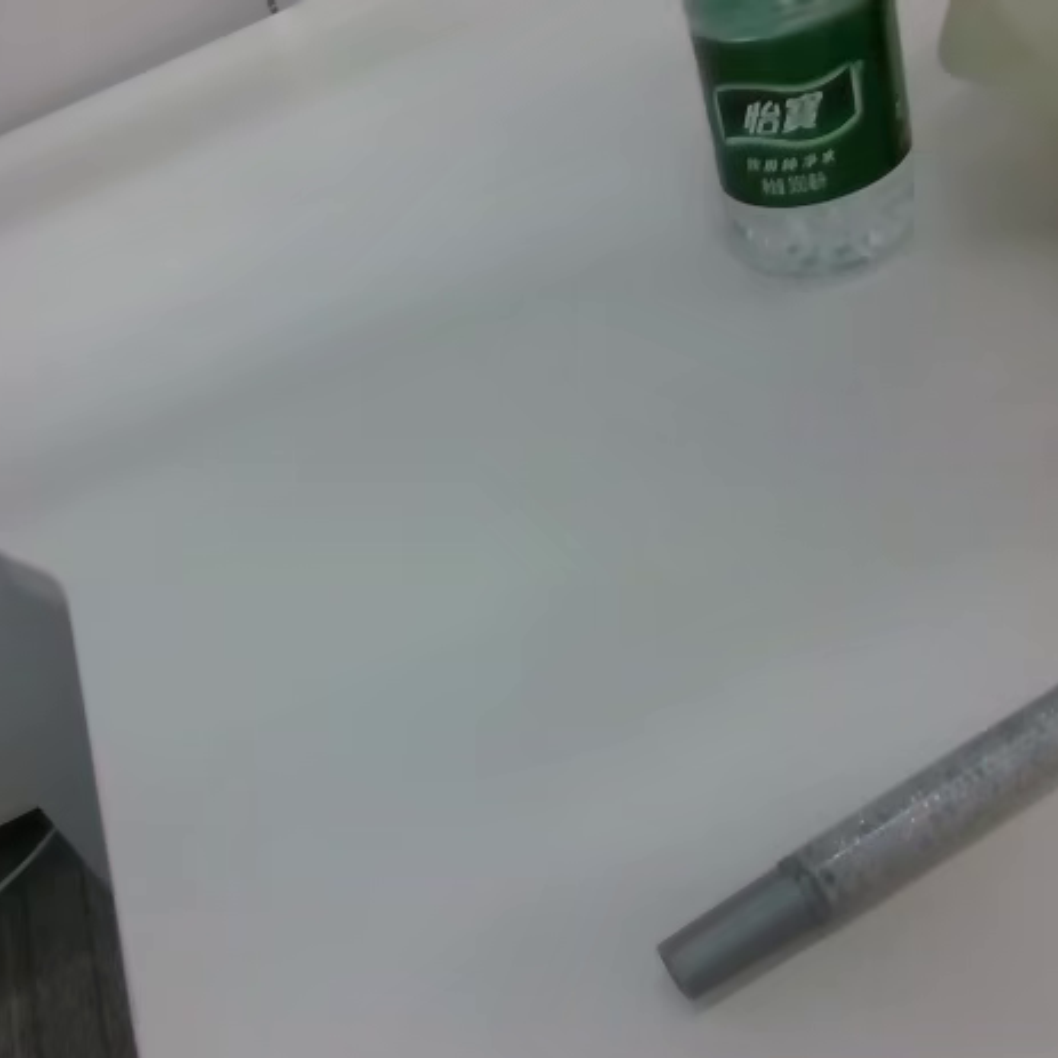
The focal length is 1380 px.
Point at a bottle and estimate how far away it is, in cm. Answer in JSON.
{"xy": [803, 78], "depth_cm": 40.3}
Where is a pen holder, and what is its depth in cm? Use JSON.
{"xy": [1027, 46], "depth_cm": 44.1}
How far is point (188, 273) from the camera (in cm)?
58.4
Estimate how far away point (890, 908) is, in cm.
27.3
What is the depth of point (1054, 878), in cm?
26.7
